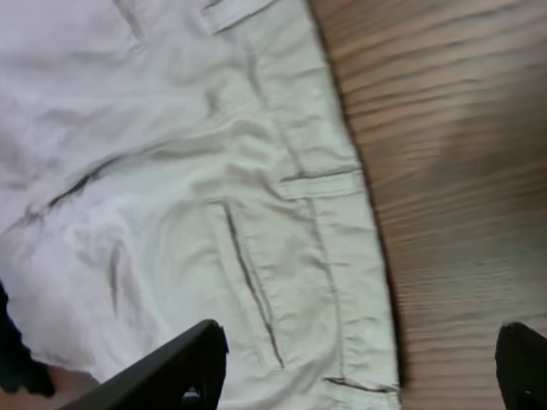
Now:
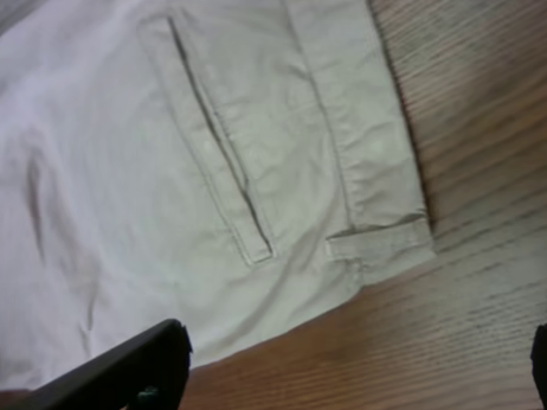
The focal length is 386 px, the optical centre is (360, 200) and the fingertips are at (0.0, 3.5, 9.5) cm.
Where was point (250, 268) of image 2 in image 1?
[266, 373]
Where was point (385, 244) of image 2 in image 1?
[364, 401]
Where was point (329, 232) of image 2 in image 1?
[326, 375]
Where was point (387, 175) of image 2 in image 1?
[373, 354]
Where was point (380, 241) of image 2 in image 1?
[361, 398]
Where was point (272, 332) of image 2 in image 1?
out of view
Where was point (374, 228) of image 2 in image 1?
[358, 386]
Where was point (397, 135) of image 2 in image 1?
[385, 331]
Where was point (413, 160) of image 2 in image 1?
[394, 350]
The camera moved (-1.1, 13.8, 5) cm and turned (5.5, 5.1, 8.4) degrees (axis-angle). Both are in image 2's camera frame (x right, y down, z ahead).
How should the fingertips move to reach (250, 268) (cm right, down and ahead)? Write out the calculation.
Same point in image 1: (266, 373)
Lens distortion: small
Without the rotation = (266, 373) rotated by (-5.5, -5.1, -8.4) degrees = (254, 440)
Parallax in y = 440 - 268 = 172 px
Pixels from centre = 440 - 200 = 240 px
Depth = (focal length · move down - pixels from centre · move ahead) / parallax = (386 · 13.8 - 240 · 5) / 172 = (5326.8 - 1200) / 172 = 4126.8 / 172 = 24.0 cm
Right of the camera = (x - centre x) · depth / focal length = (250 - 360) · 24.0 / 386 = -6.8 cm
Down from the camera = (y - centre y) · depth / focal length = (268 - 200) · 24.0 / 386 = 4.2 cm
From the fingertips = (right, down, depth) - fingertips = (-6.8, 4.2, 24.0) - (0.0, 3.5, 9.5) = (-6.8, 0.7, 14.5) cm
If I closed now, would that point be between the fingertips? no
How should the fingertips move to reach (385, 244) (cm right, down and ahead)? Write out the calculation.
Same point in image 1: (364, 401)
Lens distortion: small
Without the rotation = (364, 401) rotated by (-5.5, -5.1, -8.4) degrees = (363, 450)
Parallax in y = 450 - 244 = 206 px
Pixels from centre = 450 - 200 = 250 px
Depth = (focal length · move down - pixels from centre · move ahead) / parallax = (386 · 13.8 - 250 · 5) / 206 = (5326.8 - 1250) / 206 = 4076.8 / 206 = 19.8 cm
Right of the camera = (x - centre x) · depth / focal length = (385 - 360) · 19.8 / 386 = 1.3 cm
Down from the camera = (y - centre y) · depth / focal length = (244 - 200) · 19.8 / 386 = 2.3 cm
From the fingertips = (right, down, depth) - fingertips = (1.3, 2.3, 19.8) - (0.0, 3.5, 9.5) = (1.3, -1.2, 10.3) cm
If I closed now, would that point be between the fingertips? no
